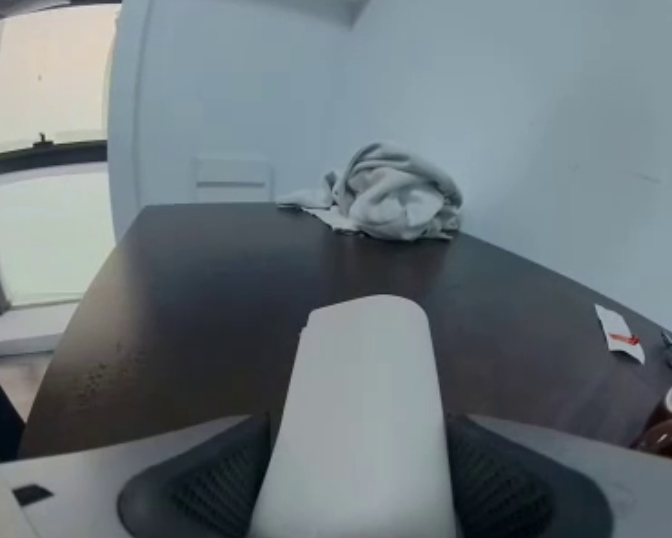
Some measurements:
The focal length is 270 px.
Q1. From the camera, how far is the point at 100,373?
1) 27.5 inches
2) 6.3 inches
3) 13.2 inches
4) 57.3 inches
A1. 2) 6.3 inches

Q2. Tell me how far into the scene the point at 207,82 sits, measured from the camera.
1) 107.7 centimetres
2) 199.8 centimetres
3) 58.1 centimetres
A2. 1) 107.7 centimetres

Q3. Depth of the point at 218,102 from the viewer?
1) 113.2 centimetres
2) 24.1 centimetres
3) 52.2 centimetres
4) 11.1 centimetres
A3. 1) 113.2 centimetres

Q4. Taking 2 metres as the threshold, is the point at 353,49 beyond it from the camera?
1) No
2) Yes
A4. 1) No

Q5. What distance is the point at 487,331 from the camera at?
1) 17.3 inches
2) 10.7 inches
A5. 2) 10.7 inches

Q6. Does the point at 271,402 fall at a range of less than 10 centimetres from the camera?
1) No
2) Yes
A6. 1) No

